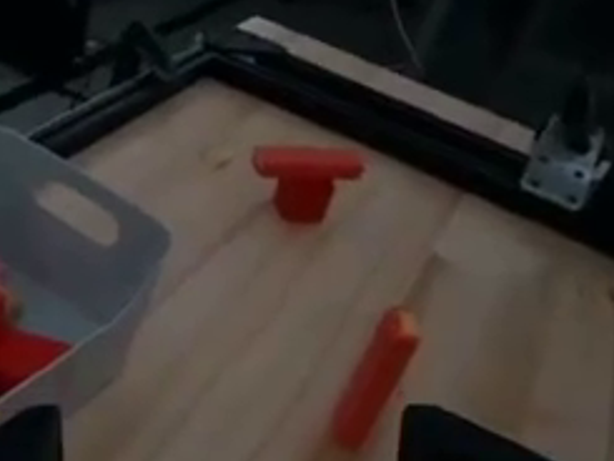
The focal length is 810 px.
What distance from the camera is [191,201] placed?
56.6cm

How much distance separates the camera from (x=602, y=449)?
486 mm

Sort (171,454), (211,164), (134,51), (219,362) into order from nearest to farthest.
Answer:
(171,454), (219,362), (211,164), (134,51)

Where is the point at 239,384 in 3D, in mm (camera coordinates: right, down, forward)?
(-37, 83, 434)

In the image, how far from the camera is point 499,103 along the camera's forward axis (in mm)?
2982

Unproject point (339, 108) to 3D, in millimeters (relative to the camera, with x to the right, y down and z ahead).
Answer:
(25, -103, 727)

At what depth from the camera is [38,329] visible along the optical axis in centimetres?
41.4

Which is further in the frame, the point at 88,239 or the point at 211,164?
the point at 211,164

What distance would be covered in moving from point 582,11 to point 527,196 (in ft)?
7.689

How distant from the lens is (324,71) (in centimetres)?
78.0

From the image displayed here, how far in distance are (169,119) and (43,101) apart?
6.199 feet

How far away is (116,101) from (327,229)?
0.195 meters

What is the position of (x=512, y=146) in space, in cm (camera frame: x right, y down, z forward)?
(18.5, -7.5, 80.2)

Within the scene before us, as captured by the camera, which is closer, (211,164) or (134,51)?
(211,164)

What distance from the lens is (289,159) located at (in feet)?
1.848

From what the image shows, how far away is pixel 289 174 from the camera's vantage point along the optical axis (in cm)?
56.3

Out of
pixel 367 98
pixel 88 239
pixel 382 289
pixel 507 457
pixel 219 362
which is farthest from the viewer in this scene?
pixel 367 98

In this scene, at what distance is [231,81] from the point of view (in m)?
0.744

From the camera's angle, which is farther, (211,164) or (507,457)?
(211,164)

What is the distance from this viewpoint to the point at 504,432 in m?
0.471

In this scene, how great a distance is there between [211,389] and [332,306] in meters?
0.119

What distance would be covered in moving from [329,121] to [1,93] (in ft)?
6.161

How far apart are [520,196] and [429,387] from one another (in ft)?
0.855
